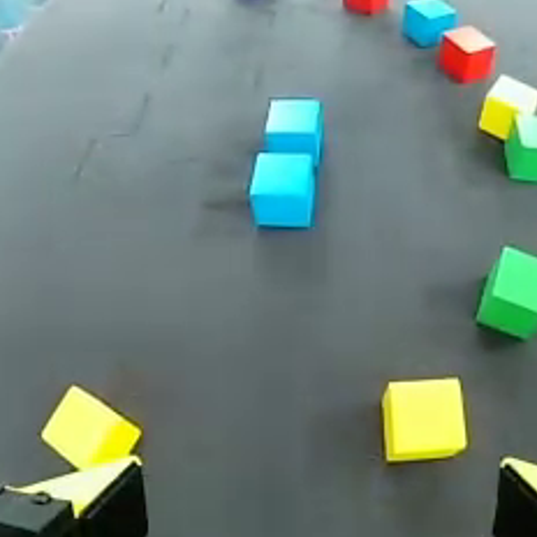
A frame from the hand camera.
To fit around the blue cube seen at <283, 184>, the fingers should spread 3.3 centimetres.
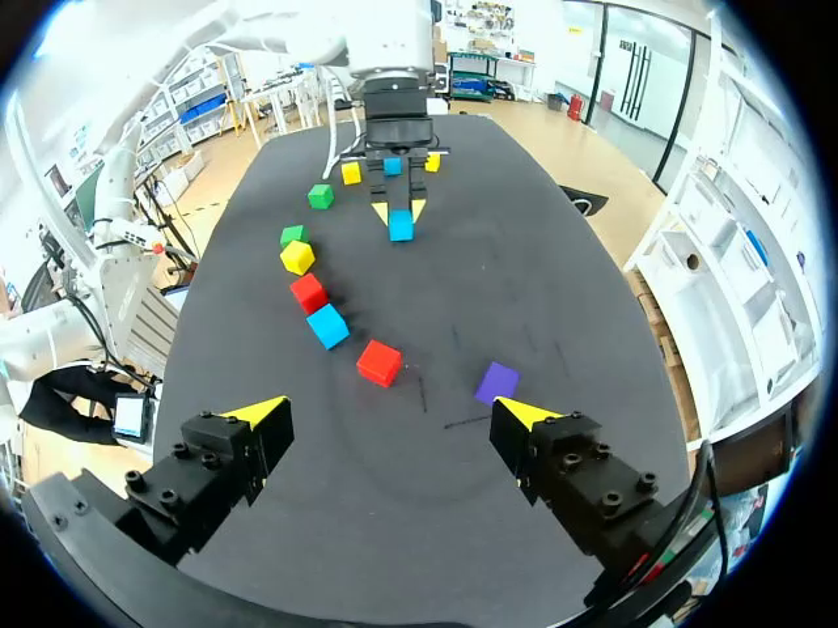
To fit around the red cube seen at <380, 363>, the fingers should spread 3.5 centimetres.
